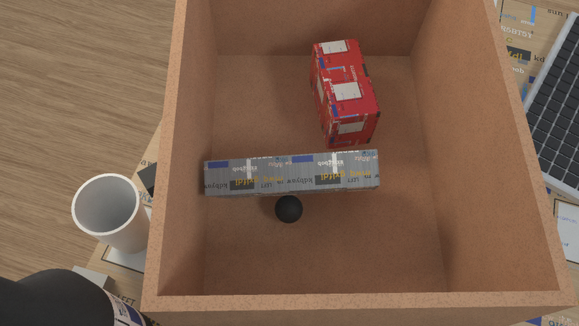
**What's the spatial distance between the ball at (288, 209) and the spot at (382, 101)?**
220 millimetres

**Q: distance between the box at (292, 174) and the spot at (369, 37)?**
276 millimetres

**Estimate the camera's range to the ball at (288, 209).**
546 millimetres

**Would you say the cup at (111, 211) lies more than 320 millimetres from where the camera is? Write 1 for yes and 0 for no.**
1

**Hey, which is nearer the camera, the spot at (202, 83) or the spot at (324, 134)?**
the spot at (202, 83)

